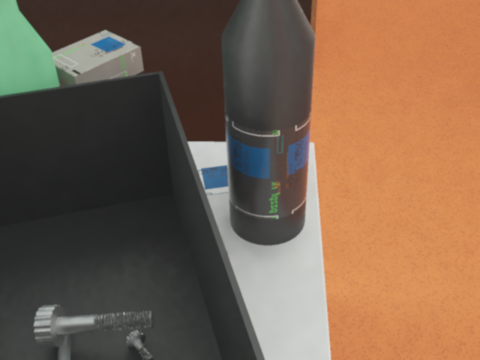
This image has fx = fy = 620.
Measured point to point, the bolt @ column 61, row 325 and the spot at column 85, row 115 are 226 mm apart.
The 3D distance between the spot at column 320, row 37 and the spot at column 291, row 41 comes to 2206 mm.
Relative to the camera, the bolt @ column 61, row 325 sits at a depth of 567 mm.
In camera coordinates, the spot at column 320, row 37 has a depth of 2680 mm.
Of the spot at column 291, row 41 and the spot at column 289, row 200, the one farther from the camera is the spot at column 289, row 200.
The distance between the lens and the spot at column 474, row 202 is 1826 mm.
